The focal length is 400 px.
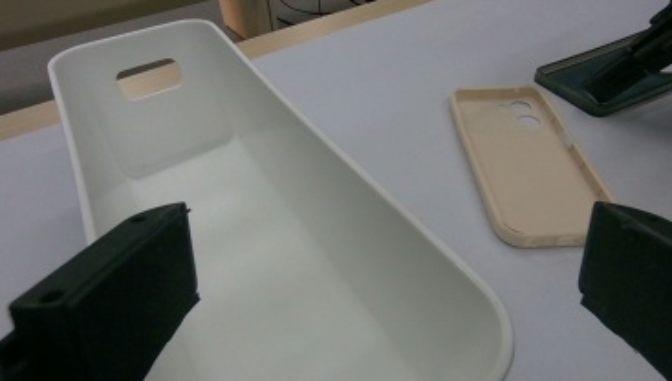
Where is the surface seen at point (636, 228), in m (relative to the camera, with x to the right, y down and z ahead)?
(0.056, 0.007, 0.070)

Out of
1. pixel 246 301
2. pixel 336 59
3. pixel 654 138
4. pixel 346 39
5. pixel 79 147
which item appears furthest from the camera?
pixel 346 39

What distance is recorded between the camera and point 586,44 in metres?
0.41

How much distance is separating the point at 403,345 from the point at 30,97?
6.911ft

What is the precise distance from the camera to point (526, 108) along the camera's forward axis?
33.6 cm

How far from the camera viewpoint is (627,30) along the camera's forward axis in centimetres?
43.4

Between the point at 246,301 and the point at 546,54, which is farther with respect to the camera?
the point at 546,54

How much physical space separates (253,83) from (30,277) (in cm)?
17.7

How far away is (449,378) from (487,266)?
9.0 centimetres

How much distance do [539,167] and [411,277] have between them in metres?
0.18

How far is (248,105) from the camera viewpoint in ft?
0.83

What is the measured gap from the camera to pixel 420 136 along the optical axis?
1.048 ft

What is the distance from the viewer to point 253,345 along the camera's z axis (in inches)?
7.98

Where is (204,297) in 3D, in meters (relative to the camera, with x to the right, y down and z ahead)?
(-0.073, 0.059, 0.224)

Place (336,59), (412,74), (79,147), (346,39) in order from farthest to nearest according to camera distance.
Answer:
(346,39), (336,59), (412,74), (79,147)

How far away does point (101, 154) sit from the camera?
0.25 m

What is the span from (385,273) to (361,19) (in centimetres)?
45.6

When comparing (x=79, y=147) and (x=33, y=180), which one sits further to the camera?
(x=33, y=180)

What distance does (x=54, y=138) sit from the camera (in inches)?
13.74

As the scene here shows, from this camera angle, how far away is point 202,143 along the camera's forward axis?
31.4 centimetres

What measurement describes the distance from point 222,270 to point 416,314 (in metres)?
0.12

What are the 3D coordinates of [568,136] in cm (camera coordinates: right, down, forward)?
(18.0, -4.2, 29.6)

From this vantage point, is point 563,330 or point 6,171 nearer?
point 563,330
